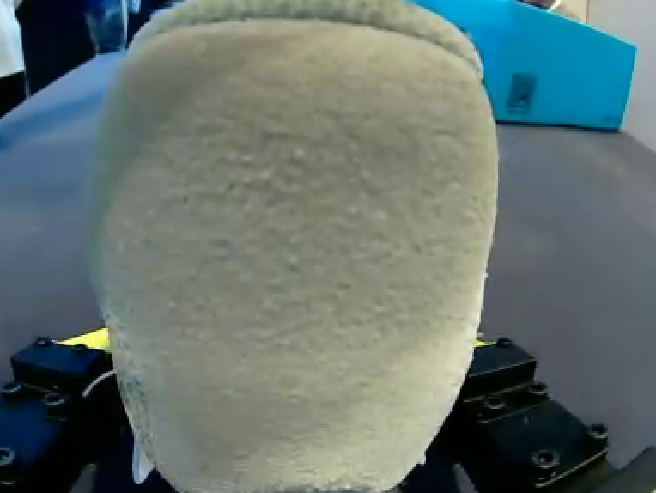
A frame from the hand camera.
Comparing the spot at <419, 164> and the spot at <545, 167>, the smaller distance from the camera belongs to the spot at <419, 164>.
Taking depth into account, the spot at <493, 323> and the spot at <16, 145> are 0.44 m apart.
Looking at the spot at <230, 473> and the spot at <493, 323>, the camera sits closer to the spot at <230, 473>.
Seen from the camera, the spot at <40, 64> lies at a depth of 1.29 m.
Between the spot at <16, 145> and the spot at <189, 301>, the one closer to the camera is the spot at <189, 301>.
The estimated distance from the spot at <545, 167> to the spot at <230, 473> is 0.34 m.
